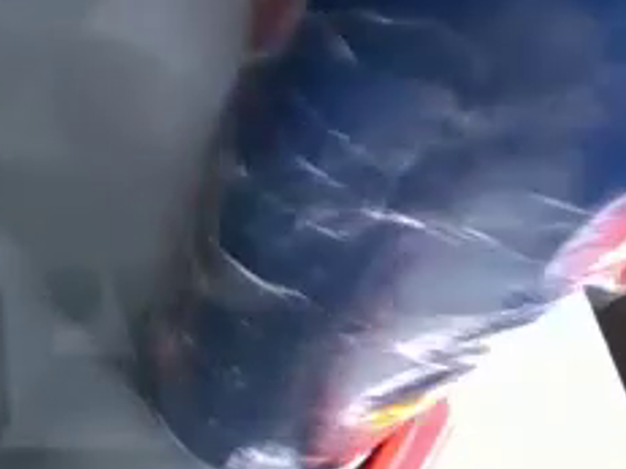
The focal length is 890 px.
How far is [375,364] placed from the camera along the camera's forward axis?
0.135 metres

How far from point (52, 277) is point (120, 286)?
0.060 ft

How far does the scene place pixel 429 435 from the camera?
23.5cm

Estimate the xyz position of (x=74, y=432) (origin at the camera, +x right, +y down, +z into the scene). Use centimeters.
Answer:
(-6.0, 5.0, 21.6)

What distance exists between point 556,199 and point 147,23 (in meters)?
0.209

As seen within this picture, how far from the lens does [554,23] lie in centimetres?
7.6

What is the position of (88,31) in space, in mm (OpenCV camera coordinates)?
(-70, -63, 271)

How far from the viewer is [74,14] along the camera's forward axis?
0.895 feet

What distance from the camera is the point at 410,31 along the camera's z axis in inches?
3.15

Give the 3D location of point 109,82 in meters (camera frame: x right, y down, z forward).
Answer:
(-0.062, -0.045, 0.264)

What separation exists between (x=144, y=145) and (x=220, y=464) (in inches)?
3.82

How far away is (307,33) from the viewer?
85 millimetres

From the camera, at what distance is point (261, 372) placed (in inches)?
5.87

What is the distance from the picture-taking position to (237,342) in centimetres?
14.4

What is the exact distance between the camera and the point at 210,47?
0.277 metres
